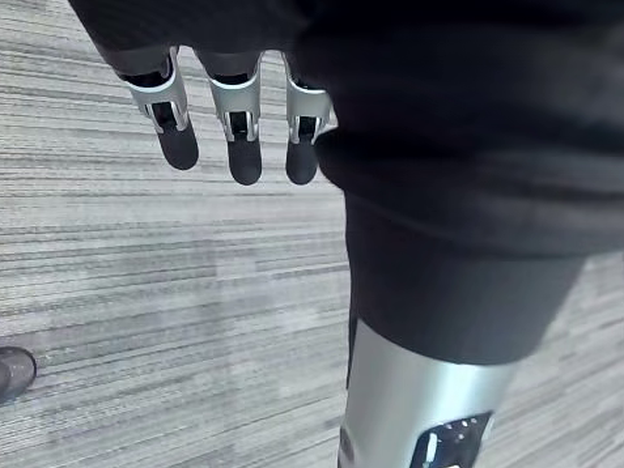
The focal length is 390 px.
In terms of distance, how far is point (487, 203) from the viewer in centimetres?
5.4

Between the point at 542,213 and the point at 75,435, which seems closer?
the point at 542,213

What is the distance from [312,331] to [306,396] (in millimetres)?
110

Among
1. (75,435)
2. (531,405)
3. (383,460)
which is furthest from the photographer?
(531,405)

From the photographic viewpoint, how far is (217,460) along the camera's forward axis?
1.973 ft

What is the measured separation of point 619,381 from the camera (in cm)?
129.9

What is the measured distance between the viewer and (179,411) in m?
0.58

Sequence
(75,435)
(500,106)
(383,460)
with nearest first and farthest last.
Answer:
(500,106), (383,460), (75,435)

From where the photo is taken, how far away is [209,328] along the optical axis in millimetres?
617

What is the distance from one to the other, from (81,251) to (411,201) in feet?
1.92

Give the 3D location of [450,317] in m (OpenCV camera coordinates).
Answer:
(0.023, 0.014, 0.067)

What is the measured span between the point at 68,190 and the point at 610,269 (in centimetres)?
162.6

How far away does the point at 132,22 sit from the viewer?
0.07m

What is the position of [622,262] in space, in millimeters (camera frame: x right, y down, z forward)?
(1142, 104, 1446)

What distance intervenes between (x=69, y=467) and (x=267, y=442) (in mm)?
273

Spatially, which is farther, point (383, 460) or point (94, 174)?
point (94, 174)

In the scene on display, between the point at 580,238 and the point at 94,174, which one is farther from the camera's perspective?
the point at 94,174

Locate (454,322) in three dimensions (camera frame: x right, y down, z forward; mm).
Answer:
(24, 15, 67)

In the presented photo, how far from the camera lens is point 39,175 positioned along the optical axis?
1.748ft

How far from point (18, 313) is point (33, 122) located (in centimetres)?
25.0

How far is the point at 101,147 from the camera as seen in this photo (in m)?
0.57

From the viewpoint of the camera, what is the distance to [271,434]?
0.65 m

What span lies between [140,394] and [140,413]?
0.086 feet
